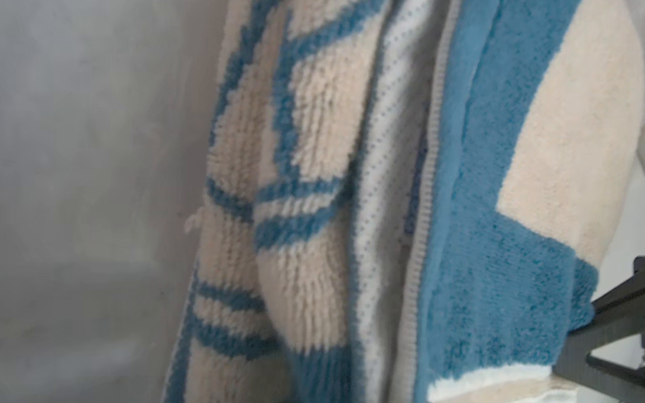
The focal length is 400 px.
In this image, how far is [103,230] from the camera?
9.0 centimetres

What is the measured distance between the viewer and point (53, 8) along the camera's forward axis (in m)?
0.077

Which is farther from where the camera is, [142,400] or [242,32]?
[142,400]

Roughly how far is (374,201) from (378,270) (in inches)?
0.47

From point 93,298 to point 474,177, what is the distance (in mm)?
92

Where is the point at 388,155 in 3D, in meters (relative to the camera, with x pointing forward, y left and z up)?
(0.072, -0.012, 0.008)

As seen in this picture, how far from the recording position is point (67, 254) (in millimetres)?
87

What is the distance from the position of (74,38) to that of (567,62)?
126 mm

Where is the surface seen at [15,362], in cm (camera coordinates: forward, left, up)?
(8.4, 6.2, -3.0)

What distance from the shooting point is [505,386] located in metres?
0.132

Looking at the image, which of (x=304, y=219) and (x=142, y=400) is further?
(x=142, y=400)

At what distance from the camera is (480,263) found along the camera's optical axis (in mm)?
106

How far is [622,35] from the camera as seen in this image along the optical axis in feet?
0.419

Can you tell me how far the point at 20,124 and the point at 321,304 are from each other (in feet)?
0.218

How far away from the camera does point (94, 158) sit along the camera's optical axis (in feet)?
0.285

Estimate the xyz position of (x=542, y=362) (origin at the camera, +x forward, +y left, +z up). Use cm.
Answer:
(14.5, -8.0, -5.4)

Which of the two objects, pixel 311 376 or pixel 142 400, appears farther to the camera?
pixel 142 400

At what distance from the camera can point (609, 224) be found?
167mm

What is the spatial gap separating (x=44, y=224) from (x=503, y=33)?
0.344 feet

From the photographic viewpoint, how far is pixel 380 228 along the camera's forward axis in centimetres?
7.4
